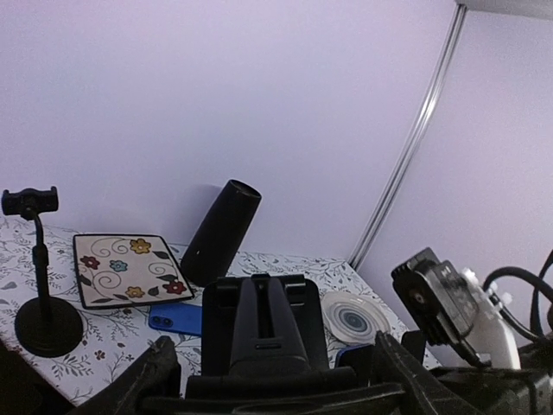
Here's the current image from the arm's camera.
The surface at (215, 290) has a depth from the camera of 165 mm.
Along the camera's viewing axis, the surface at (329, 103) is 680 mm out.
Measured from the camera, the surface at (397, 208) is 857 mm away.
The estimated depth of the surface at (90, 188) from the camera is 540 mm.
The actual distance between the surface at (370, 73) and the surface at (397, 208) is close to 415 mm.
